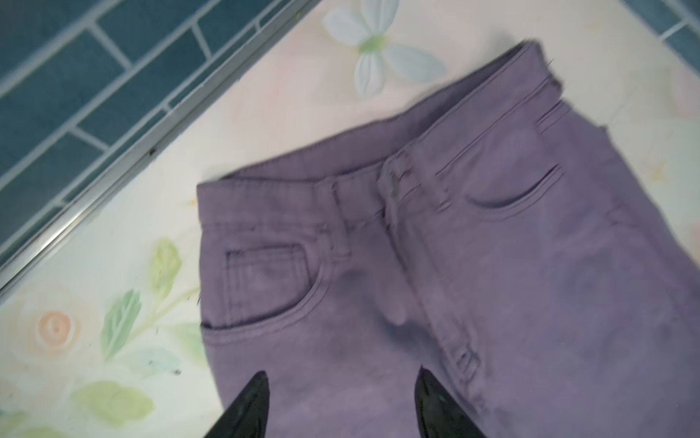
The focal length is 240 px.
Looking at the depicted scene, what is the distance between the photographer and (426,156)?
0.214 m

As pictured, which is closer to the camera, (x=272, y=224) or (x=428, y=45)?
(x=272, y=224)

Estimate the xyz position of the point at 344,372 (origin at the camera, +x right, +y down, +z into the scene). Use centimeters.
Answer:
(0.3, 9.3, 18.3)

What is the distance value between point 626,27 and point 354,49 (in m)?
0.289

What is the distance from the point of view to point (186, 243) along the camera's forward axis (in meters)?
0.191

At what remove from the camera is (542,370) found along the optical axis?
201 mm

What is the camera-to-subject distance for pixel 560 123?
0.231 m

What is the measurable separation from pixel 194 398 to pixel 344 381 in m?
0.110

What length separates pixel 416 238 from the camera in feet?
0.662

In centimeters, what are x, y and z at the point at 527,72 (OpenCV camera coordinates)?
(17.3, -14.4, 22.8)

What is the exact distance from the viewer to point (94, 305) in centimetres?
18.1

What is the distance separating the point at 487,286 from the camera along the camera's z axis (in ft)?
0.669

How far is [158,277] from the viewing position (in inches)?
7.36

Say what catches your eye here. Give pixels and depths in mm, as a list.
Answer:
- cloth (454,265): 203 mm

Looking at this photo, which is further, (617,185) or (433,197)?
(617,185)

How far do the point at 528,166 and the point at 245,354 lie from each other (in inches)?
11.06

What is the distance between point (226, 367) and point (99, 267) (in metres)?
0.119
